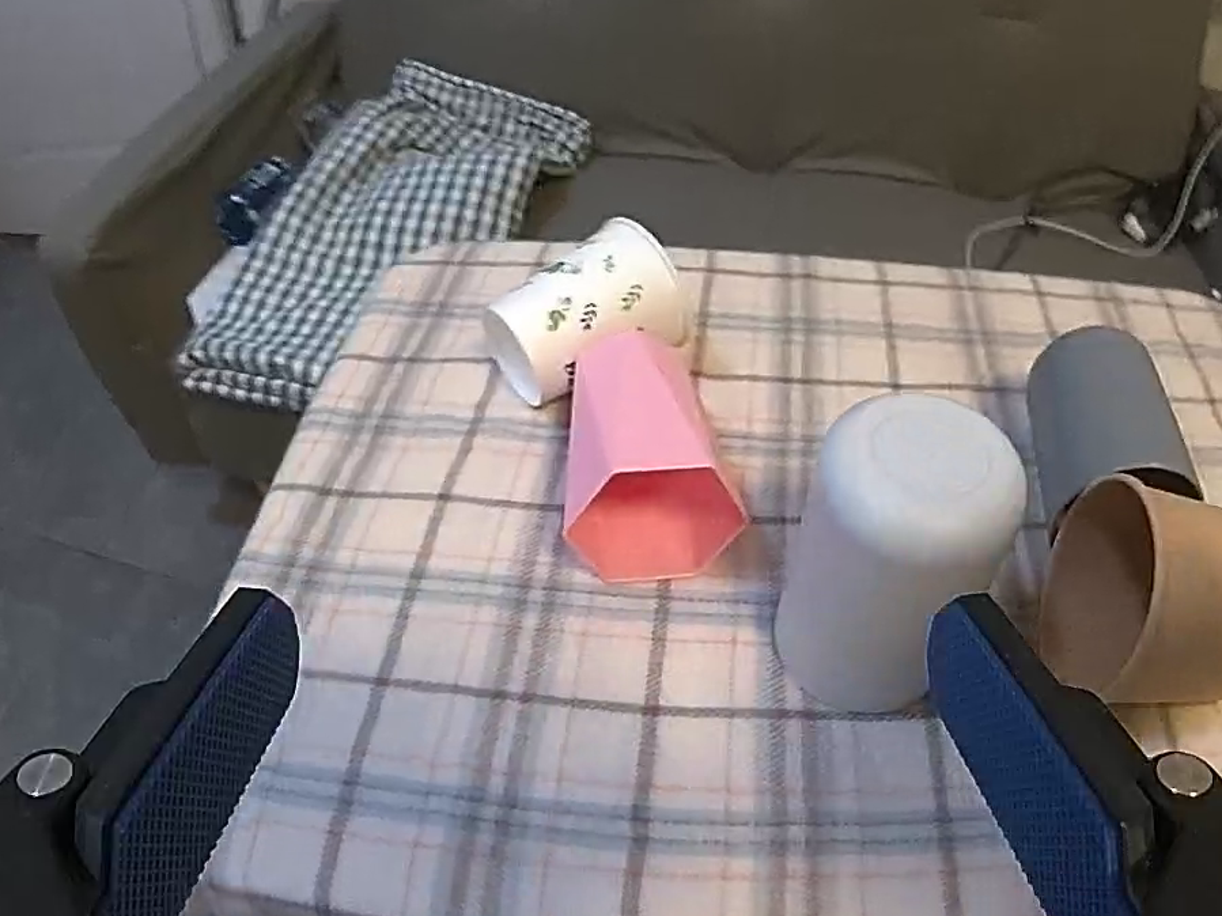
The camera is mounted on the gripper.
Is the pink hexagonal cup @ (653, 508) too wide for the jaws at an opening of 0.03 m? Yes
To sit in the horizontal centre of the image, should the brown paper cup @ (1166, 601) move right or left? Left
Tell me whether the brown paper cup @ (1166, 601) is left or right of the pink hexagonal cup @ (653, 508) in the image. Right
To end up at the brown paper cup @ (1166, 601), should the checked cloth @ (441, 159) be nudged left or right? Right
i need to know: does the white cup @ (615, 282) go farther from the camera or closer to the camera when it's moved to the checked cloth @ (441, 159)? Farther
Moving the brown paper cup @ (1166, 601) horizontally to reach the white cup @ (615, 282): right or left? Left
To be at the white cup @ (615, 282), must the brown paper cup @ (1166, 601) go farther from the camera or closer to it? Farther
